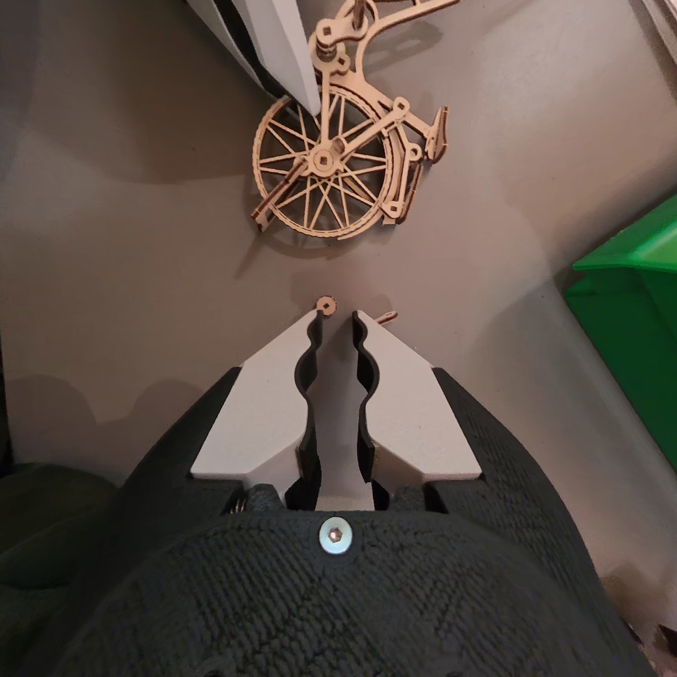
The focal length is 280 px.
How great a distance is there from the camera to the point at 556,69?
14.1 centimetres

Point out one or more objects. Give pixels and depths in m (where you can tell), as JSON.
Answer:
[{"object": "wooden model", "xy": [322, 168], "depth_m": 0.132}, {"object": "small round wooden washer", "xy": [326, 304]}, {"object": "green plastic bin", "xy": [630, 304], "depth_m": 0.115}, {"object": "small wooden pin", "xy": [388, 316], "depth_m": 0.152}, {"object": "grey table", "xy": [128, 256], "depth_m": 0.154}]

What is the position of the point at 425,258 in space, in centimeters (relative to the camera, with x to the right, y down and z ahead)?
(4.7, -4.3, 15.3)

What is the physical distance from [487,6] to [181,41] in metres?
0.151

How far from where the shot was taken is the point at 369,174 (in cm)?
14.7

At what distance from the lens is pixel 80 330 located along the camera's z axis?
0.159 m

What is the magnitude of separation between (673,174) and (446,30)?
0.137m

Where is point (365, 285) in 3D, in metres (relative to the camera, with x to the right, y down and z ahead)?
(0.015, -0.029, 0.155)

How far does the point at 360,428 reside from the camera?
7.5 centimetres

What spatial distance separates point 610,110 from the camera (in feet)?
0.469

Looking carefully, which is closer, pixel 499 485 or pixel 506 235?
pixel 499 485

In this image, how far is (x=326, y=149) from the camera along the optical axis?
5.16 inches

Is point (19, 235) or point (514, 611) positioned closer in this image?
point (514, 611)

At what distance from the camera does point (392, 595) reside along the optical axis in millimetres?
43

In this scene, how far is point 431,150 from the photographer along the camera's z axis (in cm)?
13.7

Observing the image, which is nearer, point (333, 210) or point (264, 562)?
point (264, 562)

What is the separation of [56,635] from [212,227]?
15.3 cm

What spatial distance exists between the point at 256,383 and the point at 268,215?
10.0 cm
